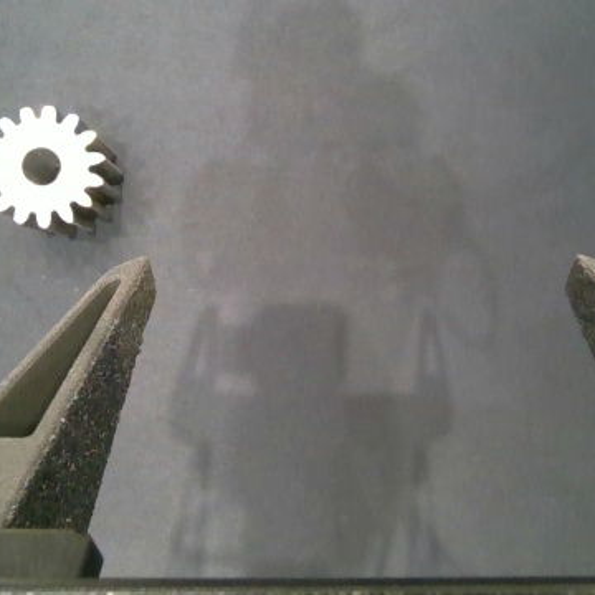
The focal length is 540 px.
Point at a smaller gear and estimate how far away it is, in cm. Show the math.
Pixel: (57, 179)
Endpoints: (14, 216), (83, 124)
Span in pixels = √((83 - 14)² + (216 - 124)²) = 115 px
True span ≈ 4.8 cm
Depth = focal length × true span / span in pixels = 540 × 4.8 / 115 = 22.5 cm
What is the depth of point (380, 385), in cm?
26.0
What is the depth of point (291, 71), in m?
0.260
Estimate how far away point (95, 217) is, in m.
0.247
